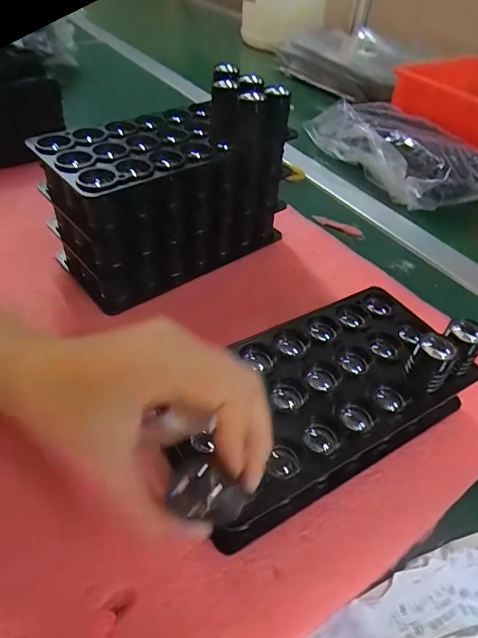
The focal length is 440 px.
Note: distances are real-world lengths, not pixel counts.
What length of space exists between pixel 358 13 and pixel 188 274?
883 millimetres

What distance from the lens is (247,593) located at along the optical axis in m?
0.220

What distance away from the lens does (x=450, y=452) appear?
0.286 metres

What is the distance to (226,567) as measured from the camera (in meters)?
0.227

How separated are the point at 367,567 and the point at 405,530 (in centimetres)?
3.2

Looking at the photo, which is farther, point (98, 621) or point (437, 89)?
point (437, 89)

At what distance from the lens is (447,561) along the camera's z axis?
0.798 ft

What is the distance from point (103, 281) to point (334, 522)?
243 millimetres

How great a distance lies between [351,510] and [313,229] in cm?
26.6

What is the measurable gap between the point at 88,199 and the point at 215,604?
24.3 cm

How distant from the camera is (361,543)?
240mm

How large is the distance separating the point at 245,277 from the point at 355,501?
0.222m

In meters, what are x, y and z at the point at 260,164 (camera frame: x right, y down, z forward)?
(0.019, -0.133, 0.380)

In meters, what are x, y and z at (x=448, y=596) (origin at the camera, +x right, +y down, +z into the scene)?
(0.110, 0.146, 0.232)

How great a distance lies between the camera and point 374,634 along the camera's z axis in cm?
21.8

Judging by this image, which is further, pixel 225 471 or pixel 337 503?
pixel 337 503

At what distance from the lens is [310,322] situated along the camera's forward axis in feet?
0.999

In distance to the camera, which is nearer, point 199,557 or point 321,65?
point 199,557

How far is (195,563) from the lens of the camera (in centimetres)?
22.7

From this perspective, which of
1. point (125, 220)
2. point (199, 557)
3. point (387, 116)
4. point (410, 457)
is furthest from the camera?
point (387, 116)

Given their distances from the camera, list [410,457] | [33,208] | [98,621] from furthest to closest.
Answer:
[33,208] → [410,457] → [98,621]

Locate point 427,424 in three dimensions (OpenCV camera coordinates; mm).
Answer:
(127, 71, 297)

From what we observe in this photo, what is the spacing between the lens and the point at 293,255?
432 millimetres
